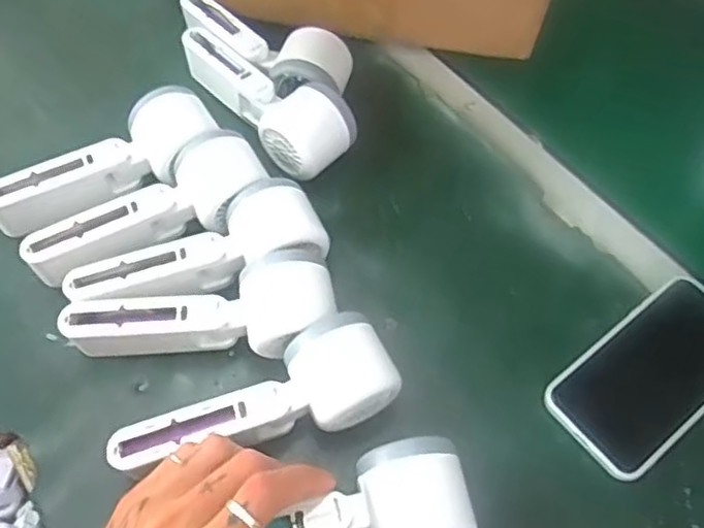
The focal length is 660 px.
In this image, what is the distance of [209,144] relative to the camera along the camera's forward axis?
46.1cm

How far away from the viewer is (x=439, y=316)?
464 millimetres

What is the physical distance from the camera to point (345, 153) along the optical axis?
515 millimetres

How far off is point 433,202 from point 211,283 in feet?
0.601

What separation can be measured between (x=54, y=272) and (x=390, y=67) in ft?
1.028

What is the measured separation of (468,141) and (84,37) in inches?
13.97

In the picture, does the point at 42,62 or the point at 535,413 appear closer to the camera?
the point at 535,413

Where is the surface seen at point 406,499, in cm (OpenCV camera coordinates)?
(2.9, 12.7, 35.7)

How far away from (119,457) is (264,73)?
305 millimetres

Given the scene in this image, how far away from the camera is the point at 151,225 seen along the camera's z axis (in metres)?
0.453

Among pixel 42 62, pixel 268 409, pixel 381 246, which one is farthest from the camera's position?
pixel 42 62

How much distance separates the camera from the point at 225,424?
372 mm

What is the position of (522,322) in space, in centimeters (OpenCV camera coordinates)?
(11.9, 4.1, 46.3)

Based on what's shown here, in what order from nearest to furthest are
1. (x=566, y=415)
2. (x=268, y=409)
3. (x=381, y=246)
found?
(x=268, y=409), (x=566, y=415), (x=381, y=246)

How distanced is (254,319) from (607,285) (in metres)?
0.253

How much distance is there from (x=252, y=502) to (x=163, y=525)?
42 millimetres

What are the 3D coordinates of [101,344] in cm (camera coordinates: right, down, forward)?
(-16.4, 5.3, 43.6)

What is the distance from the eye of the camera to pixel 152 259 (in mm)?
427

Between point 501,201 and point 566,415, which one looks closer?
point 566,415

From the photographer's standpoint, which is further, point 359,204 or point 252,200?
point 359,204

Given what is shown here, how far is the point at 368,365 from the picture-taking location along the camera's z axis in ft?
1.286

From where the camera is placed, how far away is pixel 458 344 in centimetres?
45.4

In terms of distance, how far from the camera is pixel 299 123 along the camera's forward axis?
0.485 metres
